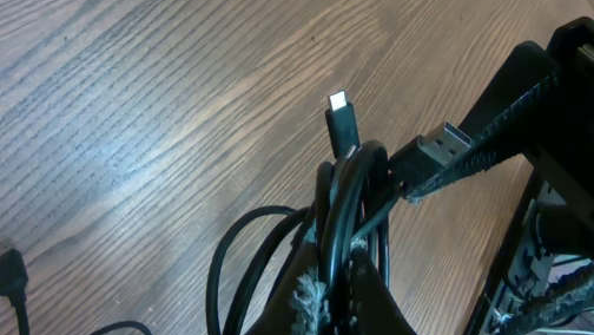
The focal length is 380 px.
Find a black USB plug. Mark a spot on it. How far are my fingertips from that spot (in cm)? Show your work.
Where the fingertips would meet: at (336, 264), depth: about 9.5 cm
Black USB plug: at (429, 152), depth: about 14.8 cm
Ahead = object depth - fingertip depth = 14.8 - 9.5 = 5.3 cm
Right of the fingertips: about 3.5 cm
Down from the fingertips: about -2.5 cm
Total distance = sqrt(ahead^2 + right^2 + down^2) = sqrt(5.3^2 + 3.5^2 + (-2.5)^2) = 6.8 cm
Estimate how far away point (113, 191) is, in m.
0.274
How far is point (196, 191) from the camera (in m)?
0.305
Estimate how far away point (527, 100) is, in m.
0.151
